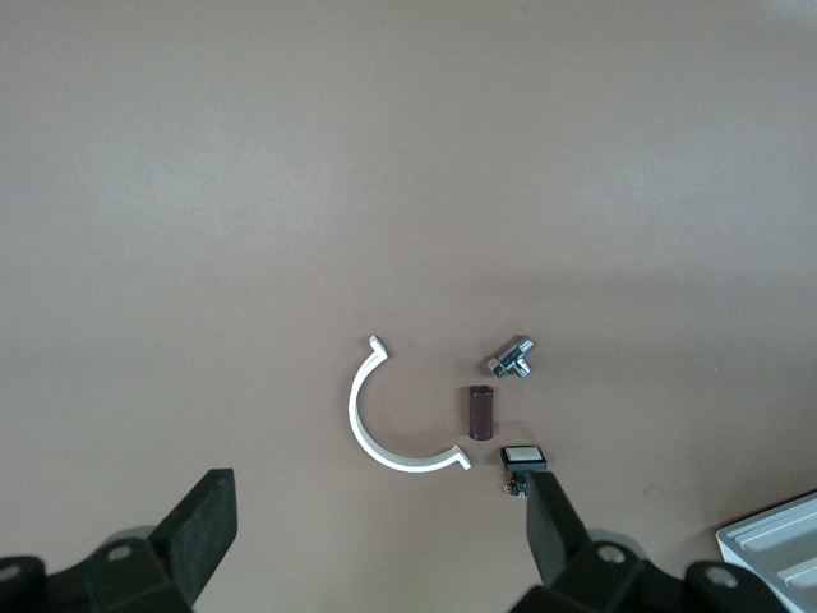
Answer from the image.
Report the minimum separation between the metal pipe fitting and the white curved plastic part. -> 9.3 cm
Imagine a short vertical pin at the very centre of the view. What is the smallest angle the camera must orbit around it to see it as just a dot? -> 9°
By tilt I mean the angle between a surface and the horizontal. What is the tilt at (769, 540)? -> 9°
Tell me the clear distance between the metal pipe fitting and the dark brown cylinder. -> 1.8 cm
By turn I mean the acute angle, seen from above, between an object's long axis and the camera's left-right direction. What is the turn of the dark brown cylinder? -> 89°
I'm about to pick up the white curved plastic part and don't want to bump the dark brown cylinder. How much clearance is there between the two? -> 1.8 cm
